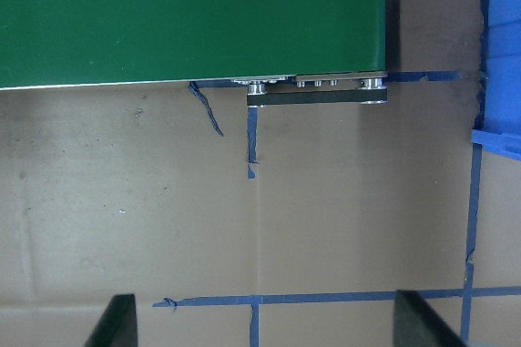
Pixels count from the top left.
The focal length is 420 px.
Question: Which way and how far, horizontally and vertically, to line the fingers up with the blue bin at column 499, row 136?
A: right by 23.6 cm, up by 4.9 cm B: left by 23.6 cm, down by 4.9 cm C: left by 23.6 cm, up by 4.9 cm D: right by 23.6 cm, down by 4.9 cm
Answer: A

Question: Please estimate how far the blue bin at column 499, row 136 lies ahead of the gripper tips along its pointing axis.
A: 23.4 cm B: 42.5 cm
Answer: A

